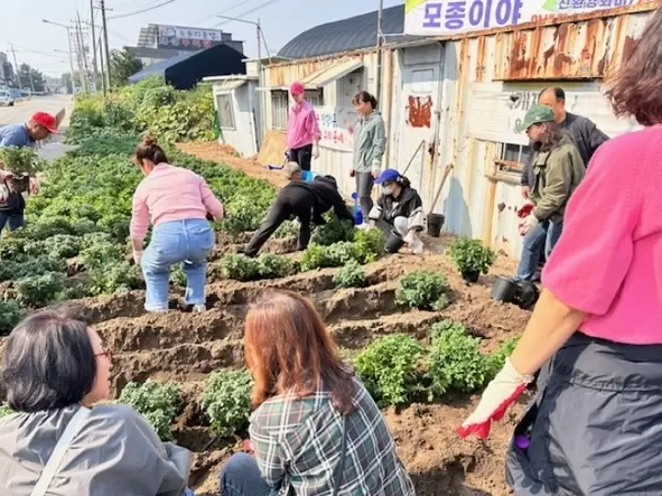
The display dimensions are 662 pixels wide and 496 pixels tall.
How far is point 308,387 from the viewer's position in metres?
2.15

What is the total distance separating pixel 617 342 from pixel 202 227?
13.6 feet

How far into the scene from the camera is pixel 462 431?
175 centimetres

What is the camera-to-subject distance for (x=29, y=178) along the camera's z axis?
6.54 m

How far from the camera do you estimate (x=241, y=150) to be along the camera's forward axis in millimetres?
20644

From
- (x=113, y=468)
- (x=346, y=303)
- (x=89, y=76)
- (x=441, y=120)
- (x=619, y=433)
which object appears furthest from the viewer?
(x=89, y=76)

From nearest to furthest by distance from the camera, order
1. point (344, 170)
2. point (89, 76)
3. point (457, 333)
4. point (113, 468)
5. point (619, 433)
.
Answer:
point (619, 433) < point (113, 468) < point (457, 333) < point (344, 170) < point (89, 76)

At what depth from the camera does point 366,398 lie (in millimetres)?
2234

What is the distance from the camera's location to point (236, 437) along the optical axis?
11.6 ft

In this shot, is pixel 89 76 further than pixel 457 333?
Yes

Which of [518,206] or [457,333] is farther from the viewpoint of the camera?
[518,206]

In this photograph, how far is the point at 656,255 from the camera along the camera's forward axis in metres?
1.26

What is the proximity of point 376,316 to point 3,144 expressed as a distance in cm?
478

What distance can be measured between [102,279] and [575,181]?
4731mm

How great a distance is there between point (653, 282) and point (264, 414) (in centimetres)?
149

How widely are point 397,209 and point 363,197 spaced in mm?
1342

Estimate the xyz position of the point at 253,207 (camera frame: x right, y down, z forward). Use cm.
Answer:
(-120, -63, 835)

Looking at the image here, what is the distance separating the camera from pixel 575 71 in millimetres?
5880

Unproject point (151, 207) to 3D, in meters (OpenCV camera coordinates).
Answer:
(-1.62, -0.36, 4.86)

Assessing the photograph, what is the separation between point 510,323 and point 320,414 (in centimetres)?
325

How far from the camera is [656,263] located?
49.5 inches

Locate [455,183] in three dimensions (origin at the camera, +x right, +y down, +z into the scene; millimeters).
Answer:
(1852, -968, 8021)
